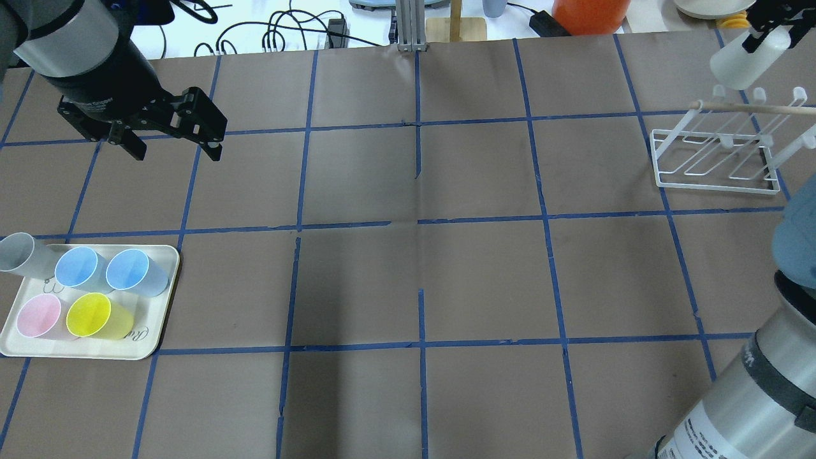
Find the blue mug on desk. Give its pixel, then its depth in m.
(493, 9), 1.191 m
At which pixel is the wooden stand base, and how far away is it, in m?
(454, 28), 1.143 m
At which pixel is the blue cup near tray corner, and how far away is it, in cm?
(131, 270), 83.3 cm
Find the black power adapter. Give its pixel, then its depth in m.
(336, 37), 1.179 m
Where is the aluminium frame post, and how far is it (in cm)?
(410, 13), 96.8 cm
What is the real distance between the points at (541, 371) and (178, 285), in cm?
68.9
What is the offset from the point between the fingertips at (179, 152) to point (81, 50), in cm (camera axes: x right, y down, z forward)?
2.0, -4.8, -18.4
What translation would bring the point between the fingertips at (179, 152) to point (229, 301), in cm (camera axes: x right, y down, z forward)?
-6.6, 22.7, 30.8
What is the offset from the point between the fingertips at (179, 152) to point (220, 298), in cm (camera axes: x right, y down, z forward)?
-8.4, 22.0, 31.0
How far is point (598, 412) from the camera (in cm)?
72.5
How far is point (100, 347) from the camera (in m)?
0.81
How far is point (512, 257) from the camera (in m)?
0.84
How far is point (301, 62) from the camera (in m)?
1.08
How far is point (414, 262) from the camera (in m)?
0.85
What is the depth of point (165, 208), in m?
0.93
